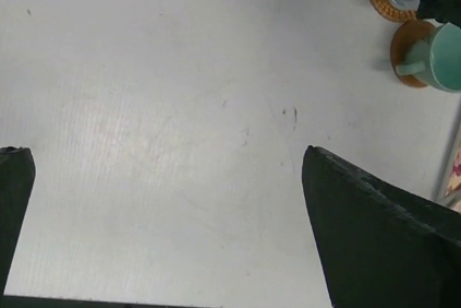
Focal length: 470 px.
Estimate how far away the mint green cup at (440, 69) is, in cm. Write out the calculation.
Real size: about 7.5 cm
Endpoints: (420, 40), (456, 91)
Size in pixels = sqrt((456 - 420)^2 + (91 - 40)^2) = 62 px
Depth = focal length * real size / size in pixels = 470 * 7.5 / 62 = 56.9 cm
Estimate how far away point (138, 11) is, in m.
0.495
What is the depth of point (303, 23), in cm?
56.3
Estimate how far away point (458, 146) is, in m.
0.646
